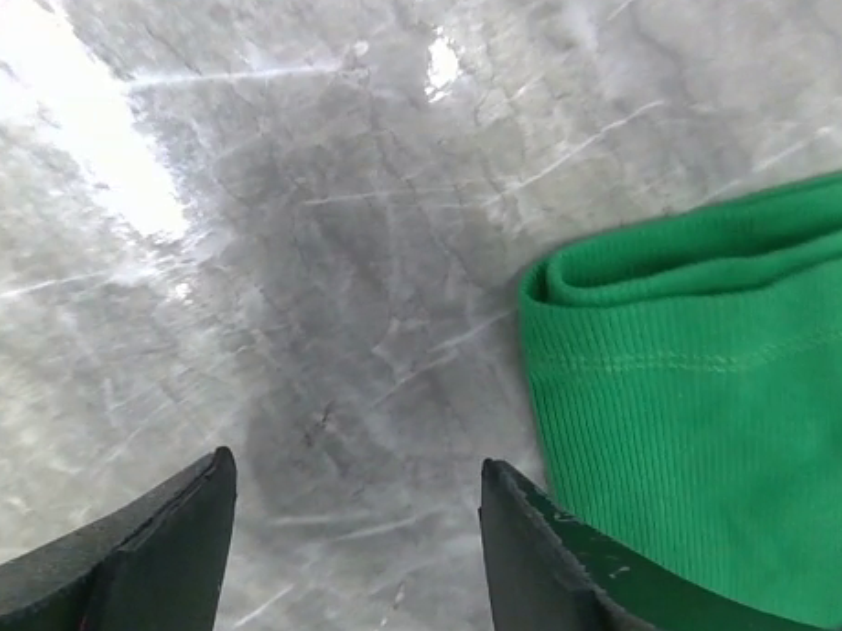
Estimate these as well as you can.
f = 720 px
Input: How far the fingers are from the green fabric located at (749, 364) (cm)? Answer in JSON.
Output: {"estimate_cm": 9.0}
